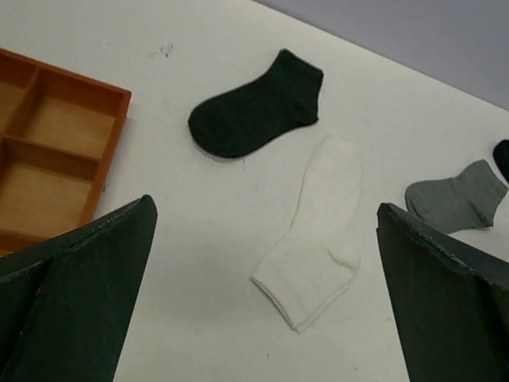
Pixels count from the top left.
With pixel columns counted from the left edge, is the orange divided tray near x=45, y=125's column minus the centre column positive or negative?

Negative

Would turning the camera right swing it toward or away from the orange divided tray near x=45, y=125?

Away from

